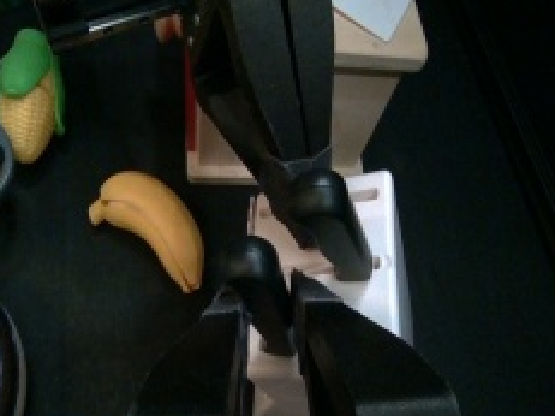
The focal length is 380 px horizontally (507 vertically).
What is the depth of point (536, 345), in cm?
28.9
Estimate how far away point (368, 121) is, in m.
0.26
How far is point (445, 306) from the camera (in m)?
0.29
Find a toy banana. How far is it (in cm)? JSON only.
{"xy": [142, 205], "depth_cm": 25.2}
